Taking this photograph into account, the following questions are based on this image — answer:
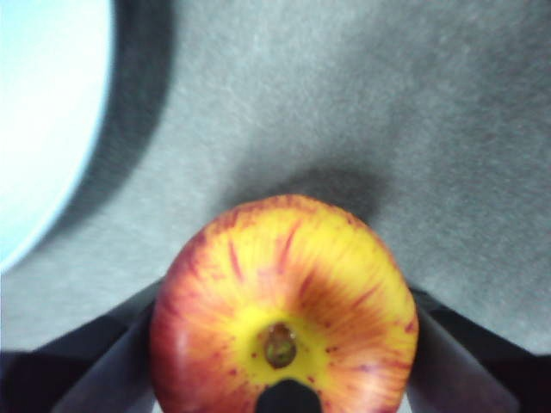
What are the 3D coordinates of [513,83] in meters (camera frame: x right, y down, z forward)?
(0.085, -0.045, 0.143)

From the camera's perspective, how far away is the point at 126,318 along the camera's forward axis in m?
0.095

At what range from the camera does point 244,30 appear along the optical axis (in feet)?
0.465

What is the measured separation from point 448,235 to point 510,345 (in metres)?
0.070

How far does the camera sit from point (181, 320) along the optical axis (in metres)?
0.088

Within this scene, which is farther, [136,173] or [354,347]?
[136,173]

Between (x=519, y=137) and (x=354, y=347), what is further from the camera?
(x=519, y=137)

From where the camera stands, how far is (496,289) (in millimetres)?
154

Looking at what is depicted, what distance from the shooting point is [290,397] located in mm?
67

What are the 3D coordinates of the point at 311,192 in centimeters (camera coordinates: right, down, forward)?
(1.1, -0.5, 15.0)

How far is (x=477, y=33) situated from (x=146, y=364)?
0.153 meters

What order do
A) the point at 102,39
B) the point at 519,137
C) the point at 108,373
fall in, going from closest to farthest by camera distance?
the point at 108,373
the point at 102,39
the point at 519,137

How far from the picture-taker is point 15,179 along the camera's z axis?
14.4 centimetres

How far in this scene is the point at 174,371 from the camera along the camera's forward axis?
8.7cm

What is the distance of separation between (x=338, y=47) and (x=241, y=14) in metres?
0.037

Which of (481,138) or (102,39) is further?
(481,138)

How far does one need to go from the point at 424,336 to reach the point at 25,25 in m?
0.164

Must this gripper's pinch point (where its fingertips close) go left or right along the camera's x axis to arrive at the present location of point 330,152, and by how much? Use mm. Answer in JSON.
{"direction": "right", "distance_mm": 18}

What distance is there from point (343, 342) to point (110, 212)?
10.9 cm

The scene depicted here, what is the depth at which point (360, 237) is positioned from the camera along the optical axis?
92 mm

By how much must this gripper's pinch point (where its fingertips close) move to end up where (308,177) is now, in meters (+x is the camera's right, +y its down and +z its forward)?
(0.010, -0.037, 0.016)

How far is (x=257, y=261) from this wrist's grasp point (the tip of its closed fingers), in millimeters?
50

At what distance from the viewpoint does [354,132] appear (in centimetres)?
14.7

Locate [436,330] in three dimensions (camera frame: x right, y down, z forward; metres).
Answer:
(0.037, 0.030, 0.094)

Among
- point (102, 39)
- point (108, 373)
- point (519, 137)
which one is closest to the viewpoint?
point (108, 373)

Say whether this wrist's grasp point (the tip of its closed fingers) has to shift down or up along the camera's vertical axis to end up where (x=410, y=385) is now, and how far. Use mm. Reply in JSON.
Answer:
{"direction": "down", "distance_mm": 24}

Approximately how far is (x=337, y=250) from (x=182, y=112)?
0.294ft
